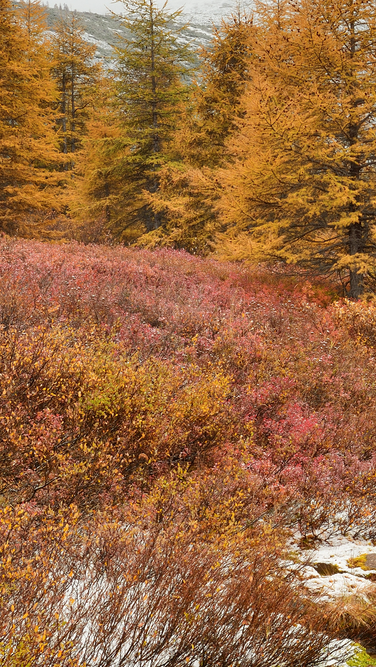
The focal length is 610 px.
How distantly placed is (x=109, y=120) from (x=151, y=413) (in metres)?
20.1

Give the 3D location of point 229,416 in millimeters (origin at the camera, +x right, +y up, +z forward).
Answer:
(500, -998, 7315)

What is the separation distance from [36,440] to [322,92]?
1098 cm

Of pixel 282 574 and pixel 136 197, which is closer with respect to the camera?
pixel 282 574

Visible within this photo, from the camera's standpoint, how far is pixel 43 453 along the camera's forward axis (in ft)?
17.5

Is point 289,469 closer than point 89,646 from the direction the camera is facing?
No

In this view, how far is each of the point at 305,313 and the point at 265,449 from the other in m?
5.59

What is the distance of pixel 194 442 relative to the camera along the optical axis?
264 inches

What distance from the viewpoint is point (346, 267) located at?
44.8 feet

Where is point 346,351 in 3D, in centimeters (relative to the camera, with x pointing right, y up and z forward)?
(269, -30, 1022)

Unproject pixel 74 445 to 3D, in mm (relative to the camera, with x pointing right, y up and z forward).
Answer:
(-1062, -1053, 5822)

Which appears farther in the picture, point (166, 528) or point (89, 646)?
point (166, 528)

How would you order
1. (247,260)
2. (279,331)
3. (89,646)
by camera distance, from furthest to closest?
1. (247,260)
2. (279,331)
3. (89,646)

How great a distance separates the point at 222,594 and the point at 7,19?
66.9 feet

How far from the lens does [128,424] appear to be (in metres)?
6.10

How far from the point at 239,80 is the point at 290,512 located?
16597 mm

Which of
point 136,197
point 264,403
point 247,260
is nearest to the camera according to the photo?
point 264,403

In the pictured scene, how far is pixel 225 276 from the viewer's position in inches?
565

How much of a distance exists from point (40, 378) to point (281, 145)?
8.72 m

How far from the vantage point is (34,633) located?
8.72ft

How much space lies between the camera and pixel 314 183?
43.7 feet

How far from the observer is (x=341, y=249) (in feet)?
46.6

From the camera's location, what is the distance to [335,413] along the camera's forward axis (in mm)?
8133
